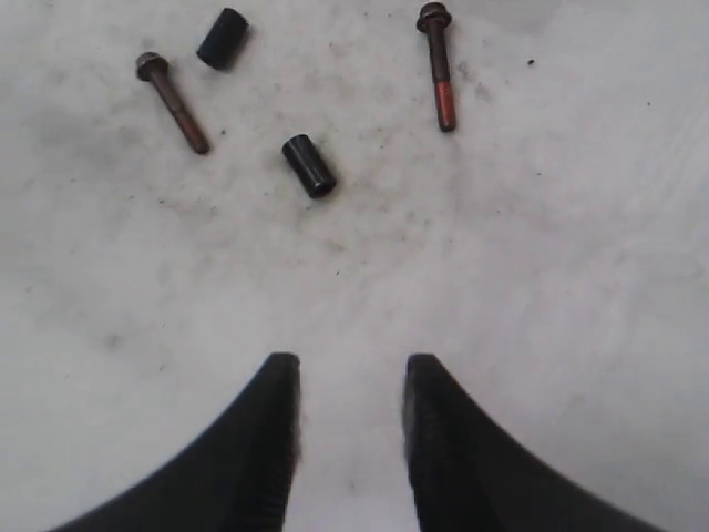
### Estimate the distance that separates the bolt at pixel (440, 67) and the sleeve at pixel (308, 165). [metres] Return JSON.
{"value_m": 0.094}

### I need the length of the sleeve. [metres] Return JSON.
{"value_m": 0.038}

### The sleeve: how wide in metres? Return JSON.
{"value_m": 0.017}

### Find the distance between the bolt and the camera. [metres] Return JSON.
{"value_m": 0.309}

